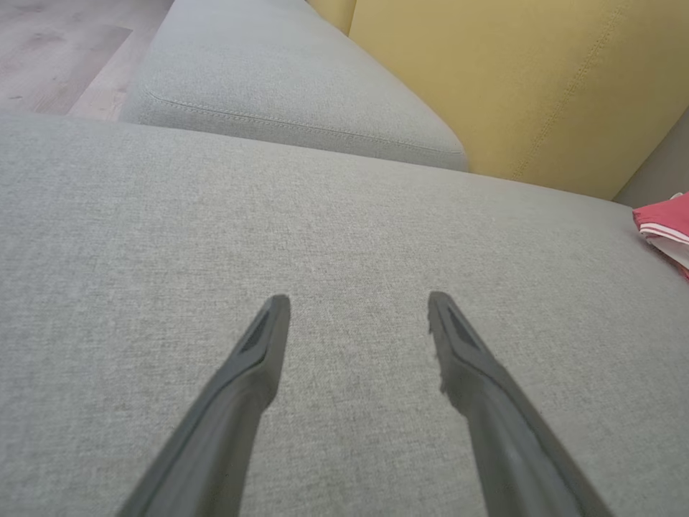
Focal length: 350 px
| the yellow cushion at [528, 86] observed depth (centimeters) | 58 |
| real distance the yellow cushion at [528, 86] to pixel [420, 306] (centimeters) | 56 |
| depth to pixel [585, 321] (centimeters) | 22 |
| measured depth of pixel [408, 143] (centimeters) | 57 |
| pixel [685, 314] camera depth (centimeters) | 27 |
